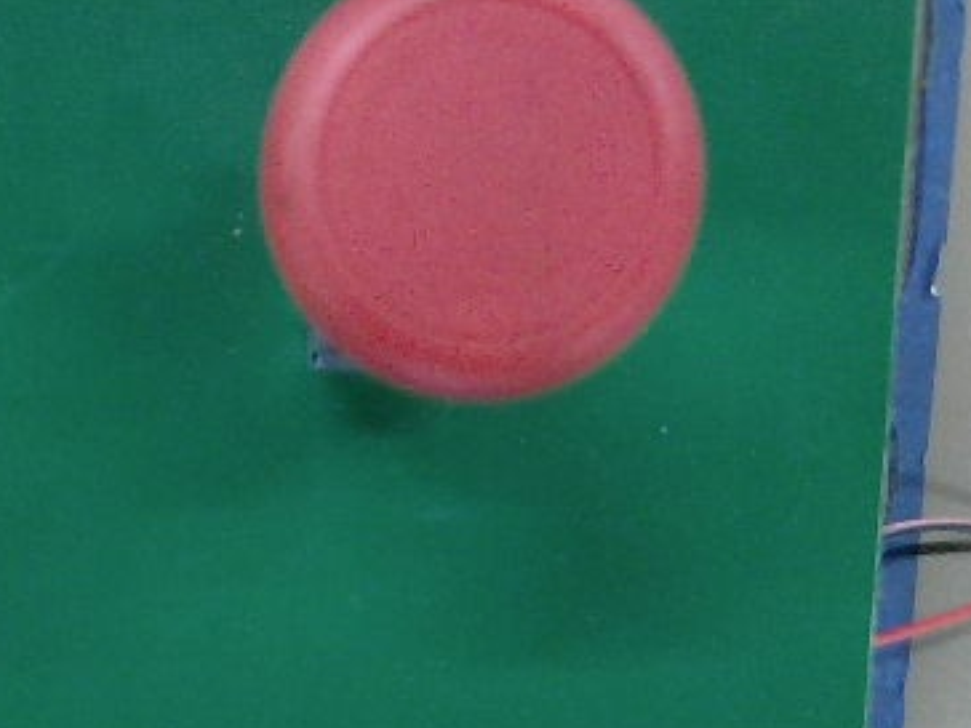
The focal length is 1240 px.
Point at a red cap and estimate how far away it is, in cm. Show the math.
Pixel: (481, 169)
Opposite edges: (262, 173), (702, 173)
Size in the image = 702 - 262 = 440 px
Physical size ≈ 4.7 cm
Distance = focal length * physical size / size in the image = 1240 * 4.7 / 440 = 13.2 cm
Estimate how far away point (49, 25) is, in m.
0.169
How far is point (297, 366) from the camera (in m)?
0.178
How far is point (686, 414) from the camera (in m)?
0.181
